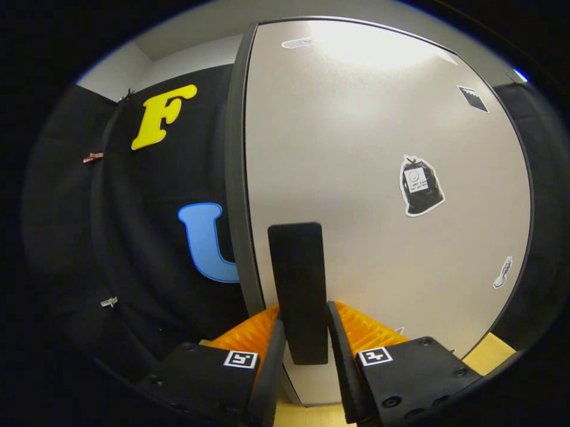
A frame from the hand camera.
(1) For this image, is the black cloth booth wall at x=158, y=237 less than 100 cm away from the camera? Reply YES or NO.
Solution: YES
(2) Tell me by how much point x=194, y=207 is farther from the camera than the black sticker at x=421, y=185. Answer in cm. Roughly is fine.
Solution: 41
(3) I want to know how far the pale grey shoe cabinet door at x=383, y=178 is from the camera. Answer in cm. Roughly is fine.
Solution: 15
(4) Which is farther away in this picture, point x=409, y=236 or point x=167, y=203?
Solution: point x=167, y=203
